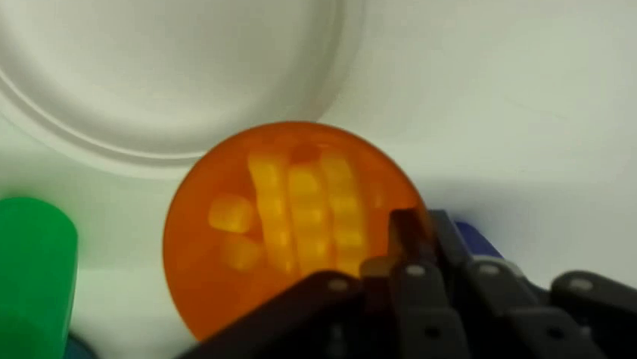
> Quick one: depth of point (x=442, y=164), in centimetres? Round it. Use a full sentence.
Point (x=442, y=164) appears at a camera distance of 30 cm.
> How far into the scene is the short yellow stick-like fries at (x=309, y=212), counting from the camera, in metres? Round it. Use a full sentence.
The short yellow stick-like fries at (x=309, y=212) appears at a camera distance of 0.17 m.
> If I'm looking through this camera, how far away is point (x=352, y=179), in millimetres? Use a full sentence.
Relative to the camera, point (x=352, y=179) sits at a depth of 171 mm.
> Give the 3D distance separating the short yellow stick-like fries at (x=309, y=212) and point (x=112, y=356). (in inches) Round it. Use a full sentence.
Point (x=112, y=356) lies at a distance from the short yellow stick-like fries at (x=309, y=212) of about 11 in.
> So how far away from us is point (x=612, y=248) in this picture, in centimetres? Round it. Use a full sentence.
In this image, the depth of point (x=612, y=248) is roughly 35 cm.
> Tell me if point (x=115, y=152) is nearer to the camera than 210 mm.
no
